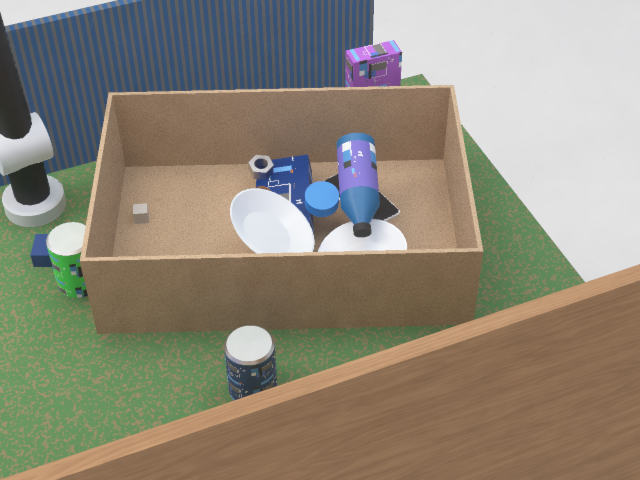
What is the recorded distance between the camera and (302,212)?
1.875 m

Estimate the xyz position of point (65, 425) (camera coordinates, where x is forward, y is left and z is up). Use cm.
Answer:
(164.4, 37.8, -27.5)

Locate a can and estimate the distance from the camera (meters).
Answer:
[67,258], 1.745 meters

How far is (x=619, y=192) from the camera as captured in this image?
3.096m

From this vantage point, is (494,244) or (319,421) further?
(494,244)

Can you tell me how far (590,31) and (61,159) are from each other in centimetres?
198.9

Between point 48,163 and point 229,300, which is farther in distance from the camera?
point 48,163

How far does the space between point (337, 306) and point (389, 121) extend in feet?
1.343

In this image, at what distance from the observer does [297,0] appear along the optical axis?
7.578 ft

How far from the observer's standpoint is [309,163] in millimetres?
1977

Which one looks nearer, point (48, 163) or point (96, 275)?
point (96, 275)

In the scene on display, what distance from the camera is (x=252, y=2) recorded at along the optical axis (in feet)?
7.444

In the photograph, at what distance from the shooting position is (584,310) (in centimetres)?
117.6

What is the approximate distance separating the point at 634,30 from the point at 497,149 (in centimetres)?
77.8

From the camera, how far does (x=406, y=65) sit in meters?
3.510

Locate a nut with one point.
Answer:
[260,162]

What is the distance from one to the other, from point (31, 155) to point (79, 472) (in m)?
0.928

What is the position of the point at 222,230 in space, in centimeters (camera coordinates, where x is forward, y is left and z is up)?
(192.0, 16.9, 1.6)

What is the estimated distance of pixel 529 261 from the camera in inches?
73.51
